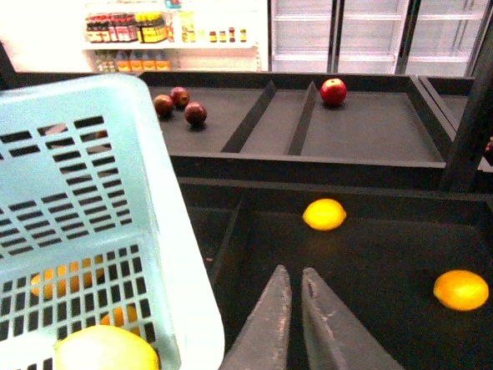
### Give the straight-line distance between the lemon and the tool tip. (in centimetres)
23.9

